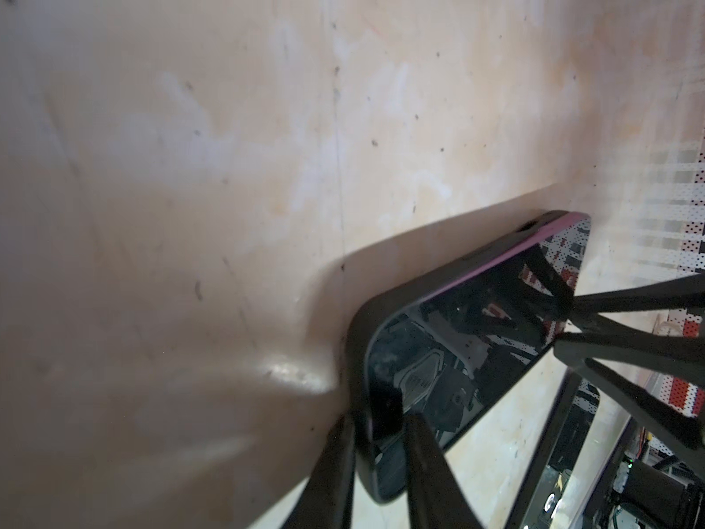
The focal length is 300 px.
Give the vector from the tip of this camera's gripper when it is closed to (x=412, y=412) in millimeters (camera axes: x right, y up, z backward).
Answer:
(12, 3, -5)

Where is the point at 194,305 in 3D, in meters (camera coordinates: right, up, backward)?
(-0.034, -0.008, -0.068)

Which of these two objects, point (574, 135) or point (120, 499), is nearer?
point (120, 499)

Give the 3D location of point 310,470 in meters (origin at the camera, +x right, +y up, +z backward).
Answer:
(-0.013, -0.059, -0.094)

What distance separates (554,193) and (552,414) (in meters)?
0.16

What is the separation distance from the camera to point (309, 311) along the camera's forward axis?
0.275 ft

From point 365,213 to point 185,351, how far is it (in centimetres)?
5.4

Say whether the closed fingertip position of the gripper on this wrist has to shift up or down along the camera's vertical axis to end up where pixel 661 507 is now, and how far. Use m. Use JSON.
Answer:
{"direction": "down", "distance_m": 0.212}

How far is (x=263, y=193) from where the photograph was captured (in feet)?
0.23

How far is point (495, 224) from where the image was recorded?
0.404 ft

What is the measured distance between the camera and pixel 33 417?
5.9cm

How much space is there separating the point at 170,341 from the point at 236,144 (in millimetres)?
41

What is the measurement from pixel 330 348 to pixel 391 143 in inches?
2.32

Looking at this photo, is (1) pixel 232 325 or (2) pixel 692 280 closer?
(1) pixel 232 325

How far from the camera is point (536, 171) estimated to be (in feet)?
0.44

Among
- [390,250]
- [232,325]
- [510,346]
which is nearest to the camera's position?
[232,325]

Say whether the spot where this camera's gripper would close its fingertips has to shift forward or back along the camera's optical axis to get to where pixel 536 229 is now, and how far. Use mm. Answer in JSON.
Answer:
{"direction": "forward", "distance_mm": 29}

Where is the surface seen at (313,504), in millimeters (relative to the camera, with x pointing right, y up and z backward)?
(-8, -47, -63)

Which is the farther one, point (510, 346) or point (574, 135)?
point (574, 135)

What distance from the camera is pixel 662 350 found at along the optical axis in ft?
0.38

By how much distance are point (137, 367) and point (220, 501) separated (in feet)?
0.14

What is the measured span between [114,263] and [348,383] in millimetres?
67

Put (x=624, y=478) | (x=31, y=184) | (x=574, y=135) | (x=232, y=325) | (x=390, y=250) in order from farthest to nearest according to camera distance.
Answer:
(x=624, y=478) > (x=574, y=135) > (x=390, y=250) > (x=232, y=325) > (x=31, y=184)

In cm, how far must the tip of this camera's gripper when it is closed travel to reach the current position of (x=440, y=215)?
7.1

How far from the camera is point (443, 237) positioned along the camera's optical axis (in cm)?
10.6

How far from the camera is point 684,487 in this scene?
0.30 metres

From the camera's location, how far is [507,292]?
0.12m
